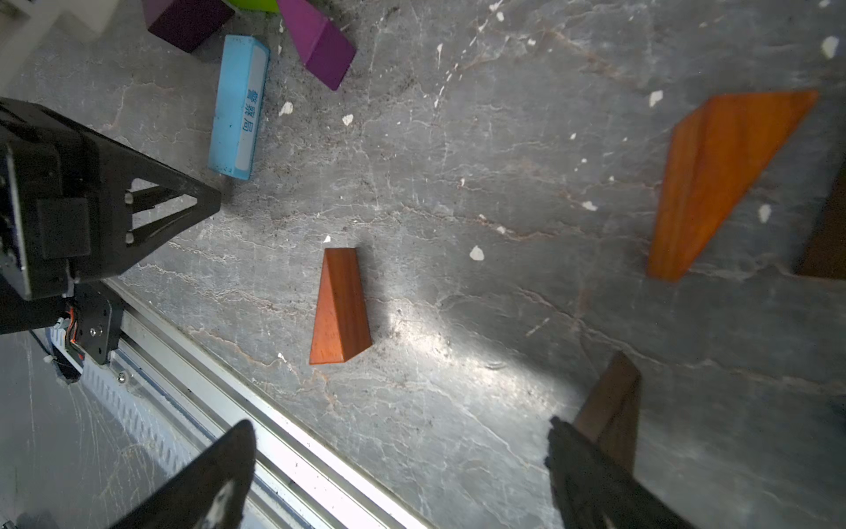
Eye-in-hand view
left or right the red-brown wooden wedge at (340, 311):
left
